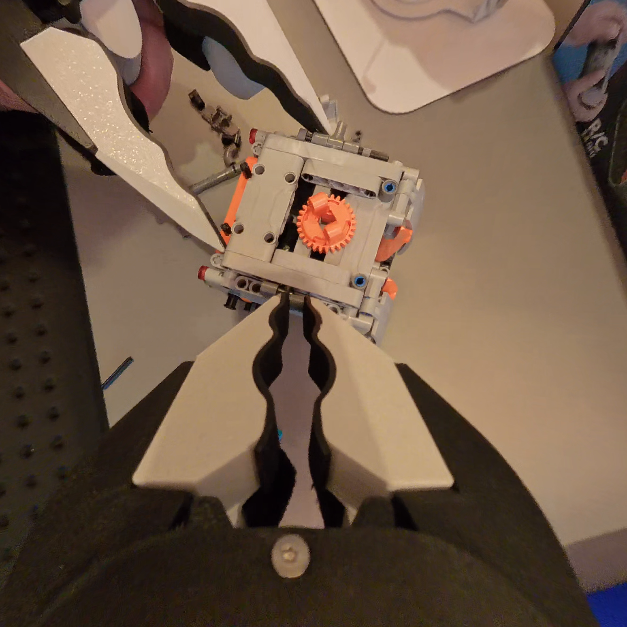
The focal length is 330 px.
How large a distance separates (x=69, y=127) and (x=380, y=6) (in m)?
0.303

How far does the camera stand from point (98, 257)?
27.0cm

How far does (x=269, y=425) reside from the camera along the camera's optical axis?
0.073 meters

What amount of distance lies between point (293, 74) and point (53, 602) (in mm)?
190

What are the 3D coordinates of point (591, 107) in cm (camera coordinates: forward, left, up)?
(26.9, -20.8, 15.4)

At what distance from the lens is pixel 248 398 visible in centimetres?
8.0

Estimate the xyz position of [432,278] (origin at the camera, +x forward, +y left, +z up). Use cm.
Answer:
(26.4, -9.2, 2.5)

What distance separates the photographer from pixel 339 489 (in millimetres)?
71

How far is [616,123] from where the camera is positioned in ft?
0.826

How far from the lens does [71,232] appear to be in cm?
27.0

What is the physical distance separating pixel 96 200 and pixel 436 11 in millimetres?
335

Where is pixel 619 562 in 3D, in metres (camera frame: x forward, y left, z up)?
(0.221, -0.203, -0.168)

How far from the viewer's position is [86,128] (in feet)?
0.430

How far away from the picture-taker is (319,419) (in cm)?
7.6

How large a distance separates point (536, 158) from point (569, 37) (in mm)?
92

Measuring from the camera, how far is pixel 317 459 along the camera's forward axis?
0.073 m

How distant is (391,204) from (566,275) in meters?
0.180

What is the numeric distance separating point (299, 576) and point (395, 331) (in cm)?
22.1
